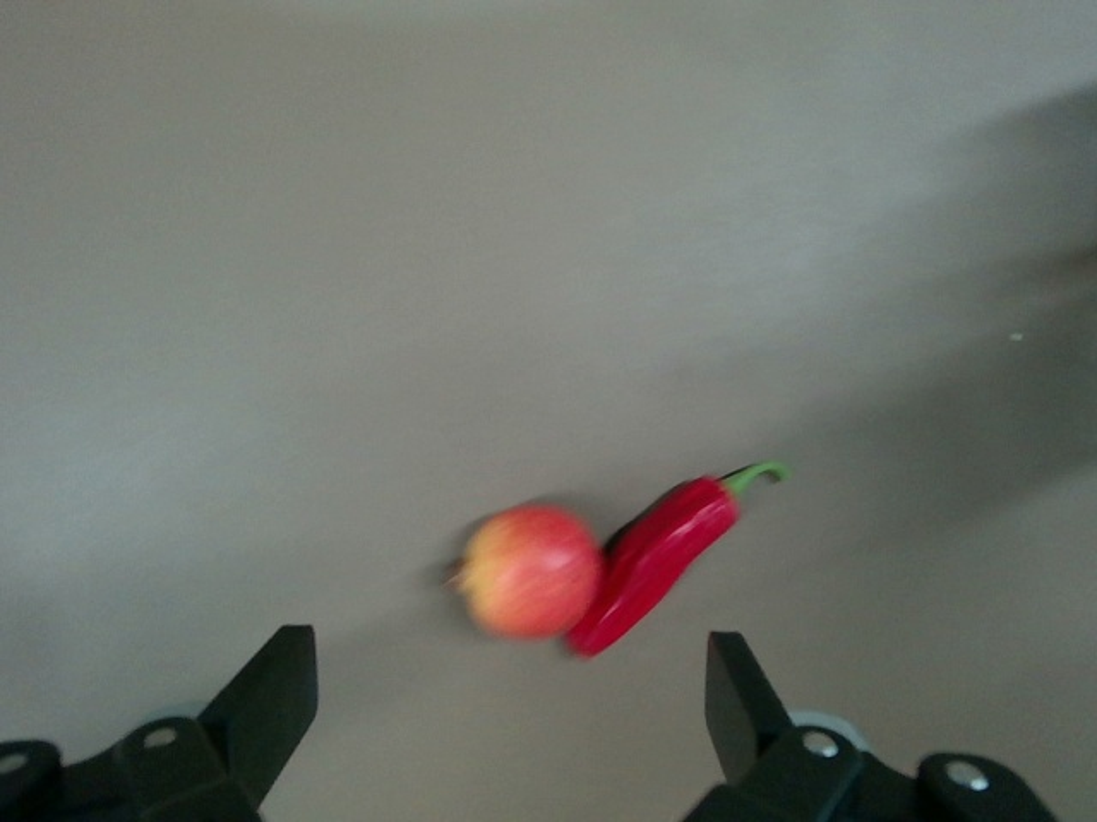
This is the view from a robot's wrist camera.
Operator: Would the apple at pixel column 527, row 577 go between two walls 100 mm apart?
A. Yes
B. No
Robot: A
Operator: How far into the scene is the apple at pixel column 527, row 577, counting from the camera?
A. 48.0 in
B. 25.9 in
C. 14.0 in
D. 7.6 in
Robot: C
